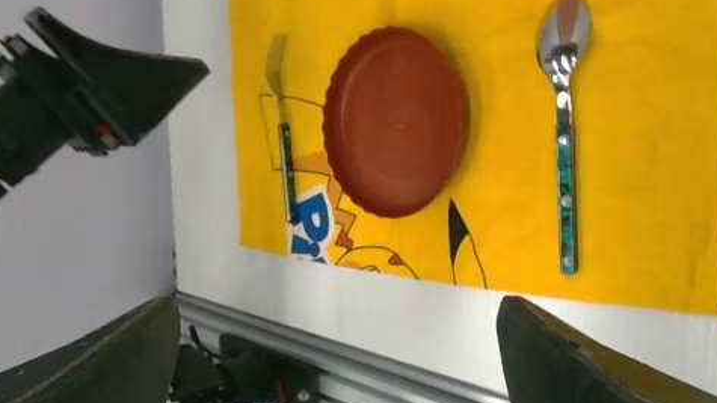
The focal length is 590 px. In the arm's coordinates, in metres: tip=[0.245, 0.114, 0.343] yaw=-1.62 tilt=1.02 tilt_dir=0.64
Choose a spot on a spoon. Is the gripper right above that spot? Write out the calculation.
Spoon: at (568, 23)
Going straight down, the gripper lands at: (709, 203)
Offset right in the image ≈ -0.102 m
Offset up in the image ≈ 0.124 m
Image right, in the arm's axes = (cos(yaw), sin(yaw)) = (cos(-1.62), sin(-1.62)) = (-0.049, -0.999)
Image up, in the arm's axes = (-sin(yaw), cos(yaw)) = (0.999, -0.049)
Move = offset right · image right + offset up · image up = -0.102 · (-0.049, -0.999) + 0.124 · (0.999, -0.049) = (0.129, 0.096) m
New position = tip + move = (0.245, 0.114) + (0.129, 0.096) = (0.374, 0.210) m
Length of the move = √(0.129² + 0.096²) = 0.161 m
Lined up (within 0.02 m)? 0.161 ≥ 0.02, so no
